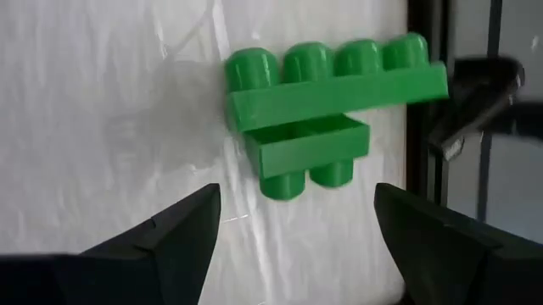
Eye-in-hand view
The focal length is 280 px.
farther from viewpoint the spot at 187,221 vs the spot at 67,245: spot at 67,245
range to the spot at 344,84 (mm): 145
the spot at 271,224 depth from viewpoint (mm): 185
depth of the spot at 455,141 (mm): 181
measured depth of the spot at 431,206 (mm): 82
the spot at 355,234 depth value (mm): 206
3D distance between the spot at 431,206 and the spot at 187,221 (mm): 72
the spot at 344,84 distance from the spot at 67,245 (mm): 178
